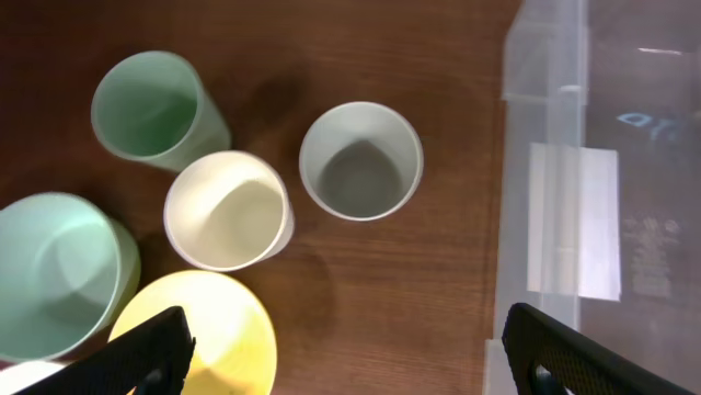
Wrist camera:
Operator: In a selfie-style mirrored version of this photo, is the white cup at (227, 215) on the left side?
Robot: no
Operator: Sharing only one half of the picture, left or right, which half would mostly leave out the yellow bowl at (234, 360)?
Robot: right
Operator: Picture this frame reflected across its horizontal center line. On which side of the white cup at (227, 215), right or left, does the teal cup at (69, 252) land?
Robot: left
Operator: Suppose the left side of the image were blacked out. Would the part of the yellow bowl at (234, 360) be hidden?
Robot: yes
